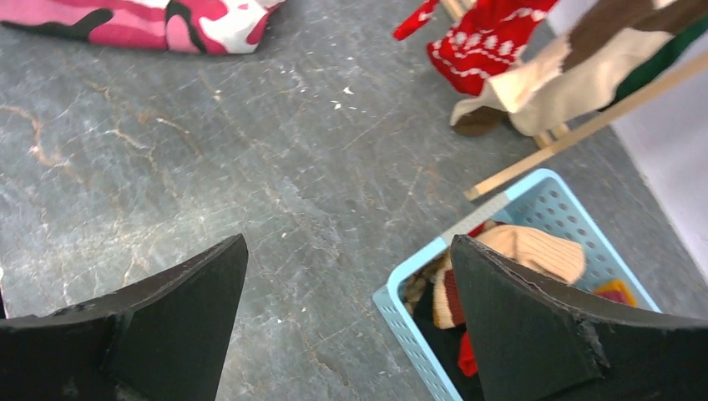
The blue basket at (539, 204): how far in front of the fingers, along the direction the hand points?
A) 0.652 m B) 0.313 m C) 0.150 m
C
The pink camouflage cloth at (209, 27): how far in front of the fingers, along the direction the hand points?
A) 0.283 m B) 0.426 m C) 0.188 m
A
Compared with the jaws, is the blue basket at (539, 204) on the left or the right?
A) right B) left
A
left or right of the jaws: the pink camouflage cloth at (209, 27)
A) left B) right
A
